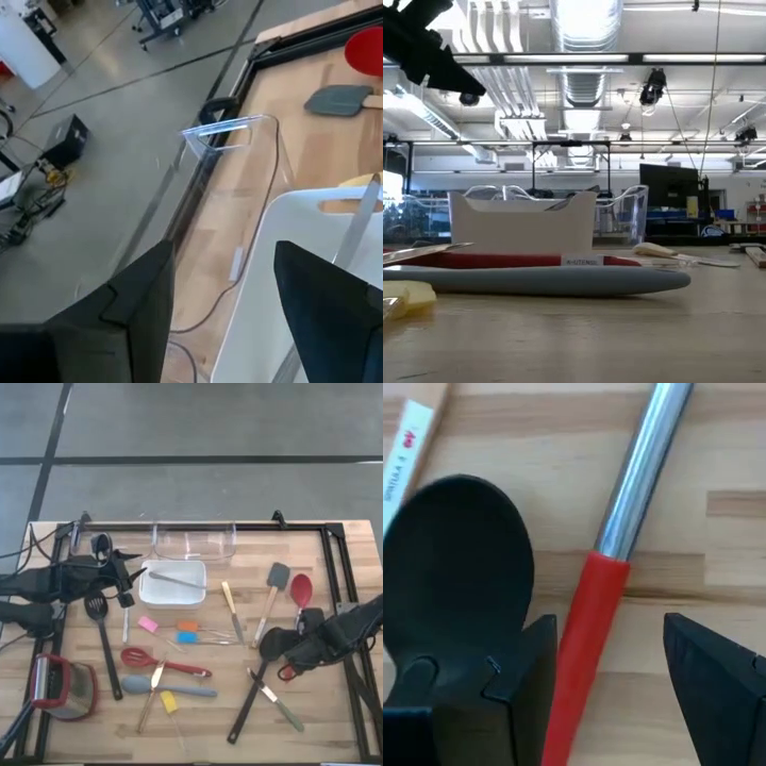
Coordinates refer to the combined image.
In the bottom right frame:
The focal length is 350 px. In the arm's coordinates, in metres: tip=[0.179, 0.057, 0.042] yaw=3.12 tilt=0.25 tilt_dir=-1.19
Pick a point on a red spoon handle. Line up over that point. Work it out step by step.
Red spoon handle: pixel (592, 623)
Where the gripper would land: (619, 602)
Offset right in the picture ~ -0.012 m
Offset up in the picture ~ -0.008 m
Picture right, in the arm's axes = (cos(yaw), sin(yaw)) = (cos(3.12), sin(3.12)) = (-1.000, 0.022)
Picture up, in the arm's axes = (-sin(yaw), cos(yaw)) = (-0.022, -1.000)
Move = offset right * picture right + offset up * picture up = -0.012 * (-1.000, 0.022) + (-0.008) * (-0.022, -1.000) = (0.012, 0.008) m
New position = tip + move = (0.179, 0.057) + (0.012, 0.008) = (0.191, 0.065) m
Length of the move = sqrt(0.012**2 + 0.008**2) = 0.014 m
Lined up before the move (within 0.02 m)? 0.014 < 0.02, so yes
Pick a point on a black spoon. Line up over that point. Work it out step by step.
Black spoon: pixel (453, 543)
Where the gripper would land: (619, 602)
Offset right in the picture ~ -0.068 m
Offset up in the picture ~ 0.026 m
Picture right, in the arm's axes = (cos(yaw), sin(yaw)) = (cos(3.12), sin(3.12)) = (-1.000, 0.022)
Picture up, in the arm's axes = (-sin(yaw), cos(yaw)) = (-0.022, -1.000)
Move = offset right * picture right + offset up * picture up = -0.068 * (-1.000, 0.022) + 0.026 * (-0.022, -1.000) = (0.067, -0.027) m
New position = tip + move = (0.179, 0.057) + (0.067, -0.027) = (0.246, 0.030) m
Length of the move = sqrt(0.067**2 + (-0.027)**2) = 0.072 m
Lined up before the move (within 0.02 m)? 0.072 >= 0.02, so no
